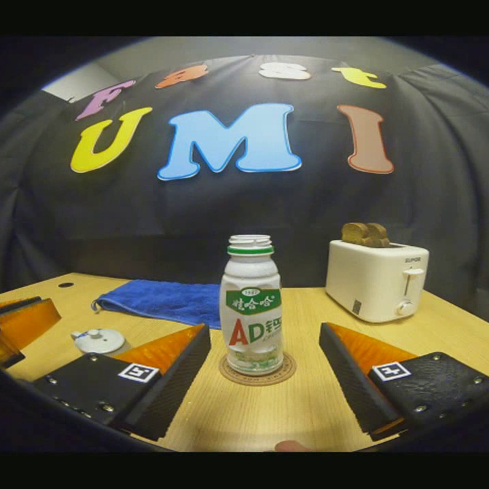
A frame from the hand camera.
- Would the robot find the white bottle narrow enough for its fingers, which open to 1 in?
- No
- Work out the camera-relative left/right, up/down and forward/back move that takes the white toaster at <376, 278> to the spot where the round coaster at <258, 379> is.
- Left by 7.5 in, down by 4.7 in, back by 3.3 in
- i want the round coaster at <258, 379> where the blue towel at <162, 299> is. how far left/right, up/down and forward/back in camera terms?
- Left by 7.3 in, up by 2.5 in, forward by 7.3 in
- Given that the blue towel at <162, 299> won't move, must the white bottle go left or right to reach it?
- Left
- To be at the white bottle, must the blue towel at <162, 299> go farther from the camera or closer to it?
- Closer
